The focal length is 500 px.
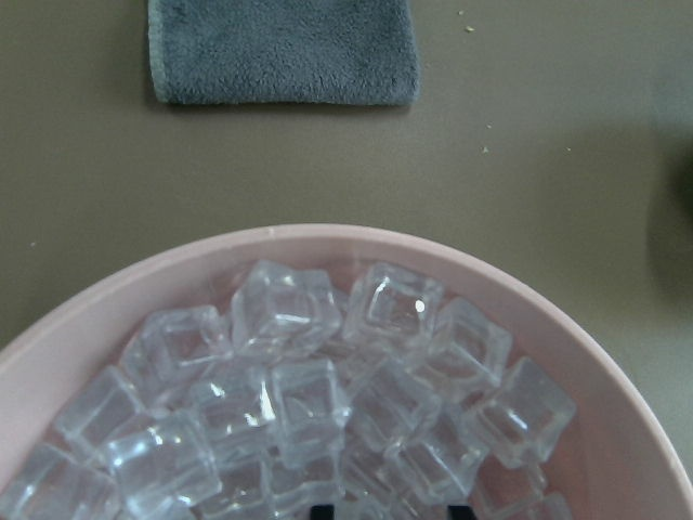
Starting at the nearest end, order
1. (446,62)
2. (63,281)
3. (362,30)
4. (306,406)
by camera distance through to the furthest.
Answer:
1. (306,406)
2. (63,281)
3. (362,30)
4. (446,62)

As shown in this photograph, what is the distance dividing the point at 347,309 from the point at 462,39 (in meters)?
0.173

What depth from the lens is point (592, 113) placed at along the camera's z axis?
0.884ft

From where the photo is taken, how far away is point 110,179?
8.63 inches

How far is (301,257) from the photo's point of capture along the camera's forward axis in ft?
0.602

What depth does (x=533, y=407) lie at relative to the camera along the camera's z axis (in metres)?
0.181

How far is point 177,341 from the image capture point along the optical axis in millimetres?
152

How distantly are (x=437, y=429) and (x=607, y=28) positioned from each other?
250 mm

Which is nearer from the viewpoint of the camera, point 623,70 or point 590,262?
point 590,262

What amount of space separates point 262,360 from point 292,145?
11.6cm

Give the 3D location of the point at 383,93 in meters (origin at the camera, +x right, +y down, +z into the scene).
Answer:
(0.017, -0.078, 0.237)

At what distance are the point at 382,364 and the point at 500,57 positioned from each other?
186 mm

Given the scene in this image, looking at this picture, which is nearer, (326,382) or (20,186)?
(326,382)

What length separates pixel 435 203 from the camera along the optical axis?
24.3 cm

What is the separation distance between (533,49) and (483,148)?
2.71 inches

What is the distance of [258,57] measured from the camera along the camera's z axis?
22.7 centimetres

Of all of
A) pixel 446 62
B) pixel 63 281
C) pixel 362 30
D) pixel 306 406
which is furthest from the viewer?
pixel 446 62

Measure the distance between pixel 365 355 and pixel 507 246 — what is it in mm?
111

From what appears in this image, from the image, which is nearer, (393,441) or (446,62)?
(393,441)

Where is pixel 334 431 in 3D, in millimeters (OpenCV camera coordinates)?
(-4, 55, 160)

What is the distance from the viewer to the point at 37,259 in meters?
0.208

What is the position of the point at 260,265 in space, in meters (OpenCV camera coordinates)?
(-0.029, 0.003, 0.167)

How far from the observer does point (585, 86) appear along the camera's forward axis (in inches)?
10.72
